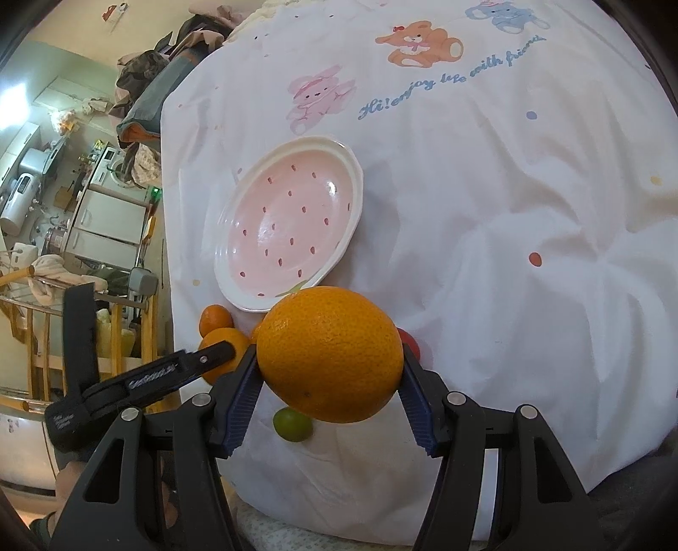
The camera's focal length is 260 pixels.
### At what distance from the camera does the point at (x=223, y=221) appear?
Roughly 307 millimetres from the viewpoint.

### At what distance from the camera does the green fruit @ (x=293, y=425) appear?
Roughly 184 millimetres from the viewpoint.

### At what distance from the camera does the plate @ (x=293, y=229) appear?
Roughly 272 millimetres from the viewpoint.

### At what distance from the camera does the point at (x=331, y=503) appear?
Roughly 162 millimetres from the viewpoint.

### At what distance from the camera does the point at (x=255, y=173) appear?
Roughly 301 millimetres from the viewpoint.

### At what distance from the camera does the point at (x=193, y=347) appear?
Roughly 297 millimetres from the viewpoint.

